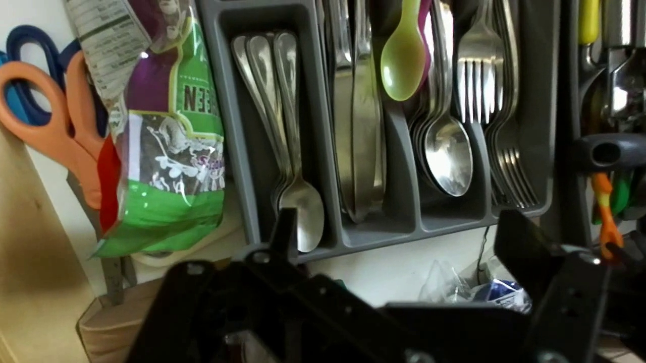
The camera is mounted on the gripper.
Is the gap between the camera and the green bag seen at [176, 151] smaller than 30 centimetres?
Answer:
yes
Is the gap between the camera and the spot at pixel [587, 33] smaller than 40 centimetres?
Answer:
yes
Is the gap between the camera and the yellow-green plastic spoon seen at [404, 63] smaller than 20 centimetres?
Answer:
no
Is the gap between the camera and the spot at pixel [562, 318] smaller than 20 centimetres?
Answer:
yes
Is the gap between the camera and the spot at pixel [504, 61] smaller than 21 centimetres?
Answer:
no
